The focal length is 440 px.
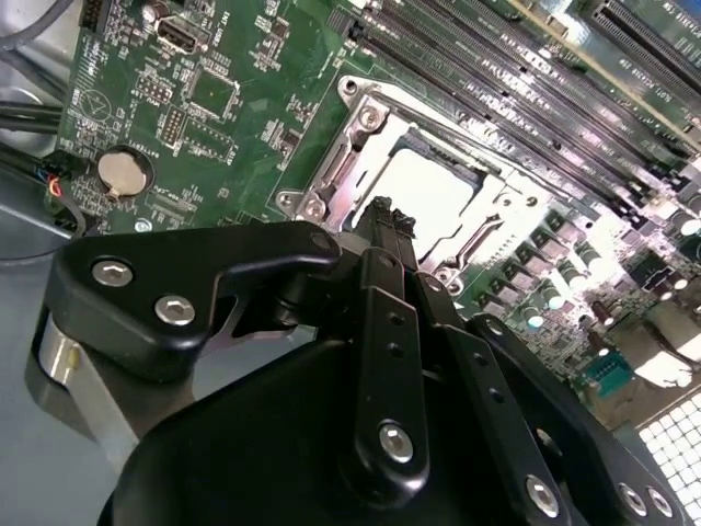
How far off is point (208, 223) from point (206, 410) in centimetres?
15.2

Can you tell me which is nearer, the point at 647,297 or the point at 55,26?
the point at 55,26

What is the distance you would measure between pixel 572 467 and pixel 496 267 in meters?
0.134

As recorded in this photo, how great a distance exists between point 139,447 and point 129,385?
16mm

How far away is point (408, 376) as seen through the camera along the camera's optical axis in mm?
77

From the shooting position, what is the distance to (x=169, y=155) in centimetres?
18.4

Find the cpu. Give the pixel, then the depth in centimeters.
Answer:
(433, 197), 18.4 centimeters

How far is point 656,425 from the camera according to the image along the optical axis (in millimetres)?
216

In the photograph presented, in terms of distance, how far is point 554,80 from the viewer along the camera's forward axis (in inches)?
6.41

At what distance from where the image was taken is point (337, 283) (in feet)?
0.365

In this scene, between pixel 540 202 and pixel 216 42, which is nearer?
pixel 216 42

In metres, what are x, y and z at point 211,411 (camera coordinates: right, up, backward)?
(-0.020, -0.022, -0.063)

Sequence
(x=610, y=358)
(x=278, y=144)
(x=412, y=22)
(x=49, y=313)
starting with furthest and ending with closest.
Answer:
(x=610, y=358) > (x=278, y=144) > (x=412, y=22) > (x=49, y=313)

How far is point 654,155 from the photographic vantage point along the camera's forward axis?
17.6cm

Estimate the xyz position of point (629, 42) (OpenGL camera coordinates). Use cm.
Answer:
(9.8, 7.6, -15.0)

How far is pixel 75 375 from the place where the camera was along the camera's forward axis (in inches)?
2.88

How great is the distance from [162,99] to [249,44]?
0.042 m

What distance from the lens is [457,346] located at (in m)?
0.093
